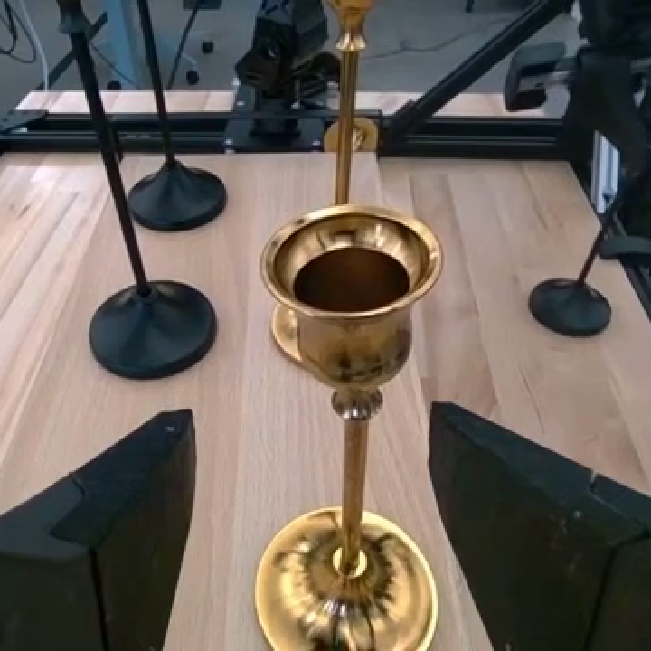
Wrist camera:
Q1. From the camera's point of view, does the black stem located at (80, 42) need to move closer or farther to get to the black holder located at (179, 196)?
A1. Farther.

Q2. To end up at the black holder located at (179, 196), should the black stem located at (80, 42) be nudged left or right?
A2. Right.

